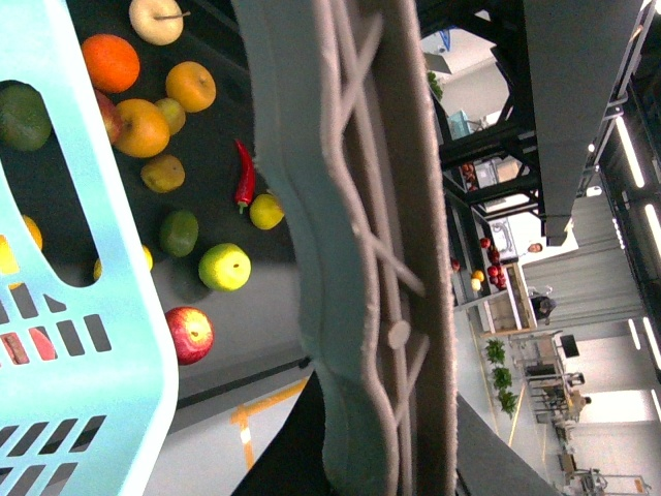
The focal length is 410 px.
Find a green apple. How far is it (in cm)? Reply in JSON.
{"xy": [223, 269], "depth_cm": 64.2}
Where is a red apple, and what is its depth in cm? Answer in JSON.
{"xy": [191, 328], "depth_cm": 55.3}
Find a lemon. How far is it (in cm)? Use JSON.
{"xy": [163, 175], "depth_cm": 60.4}
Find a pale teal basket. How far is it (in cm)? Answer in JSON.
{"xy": [111, 393], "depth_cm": 22.9}
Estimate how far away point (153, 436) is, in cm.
20.8
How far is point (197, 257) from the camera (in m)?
0.670
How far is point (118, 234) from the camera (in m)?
0.202
